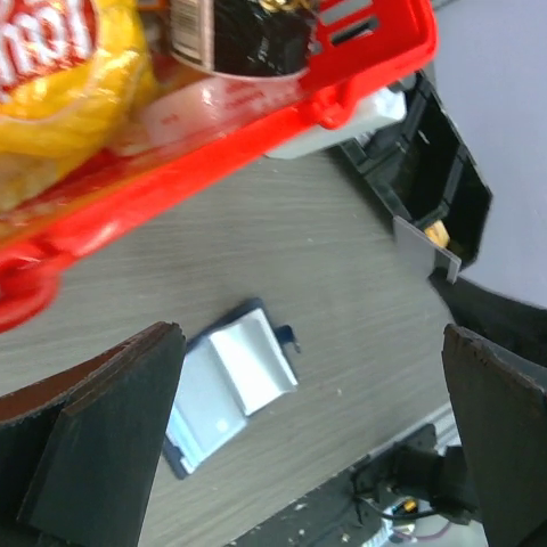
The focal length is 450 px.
Judging by the photo, is the red basket near (7, 272) left of the gripper fingertips or right of them?
left

so is the yellow crisp bag near (52, 73) within 8 cm of the fingertips in a straight line or what?
no

Does the yellow crisp bag near (52, 73) have to move farther from or closer to the camera to get to the red basket near (7, 272)?
closer

